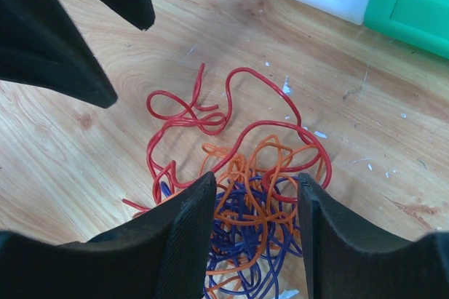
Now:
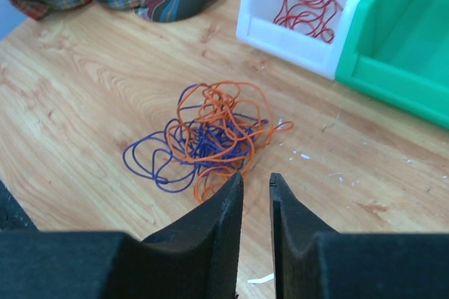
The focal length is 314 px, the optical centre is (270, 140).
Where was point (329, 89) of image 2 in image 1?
[353, 37]
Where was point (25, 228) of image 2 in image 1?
out of view
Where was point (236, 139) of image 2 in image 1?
moved
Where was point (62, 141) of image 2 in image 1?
[14, 115]
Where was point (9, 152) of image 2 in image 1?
out of view
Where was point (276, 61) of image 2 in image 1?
[279, 1]
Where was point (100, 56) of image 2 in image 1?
hidden
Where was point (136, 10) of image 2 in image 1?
out of view
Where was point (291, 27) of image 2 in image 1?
out of view
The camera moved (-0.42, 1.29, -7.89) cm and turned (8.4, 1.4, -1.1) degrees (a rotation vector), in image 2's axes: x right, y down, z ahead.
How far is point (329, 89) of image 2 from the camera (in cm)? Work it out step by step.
Same point in image 1: (353, 37)
Lens distortion: small
With the camera's turn undone = (353, 37) rotated by (-8.4, -1.4, 1.1) degrees = (343, 88)
Shift in x = 343 - 329 = 14 px
Pixels from centre = 343 - 270 = 73 px
Depth = (focal length · move right - pixels from centre · move ahead) / shift = (314 · (-0.42) - 73 · (-7.89)) / 14 = (-131.88 - (-575.97)) / 14 = 444.09 / 14 = 31.7 cm
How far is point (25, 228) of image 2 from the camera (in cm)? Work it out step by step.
Same point in image 1: out of view, so can't triangulate
Depth by eye ≈ 34.3 cm
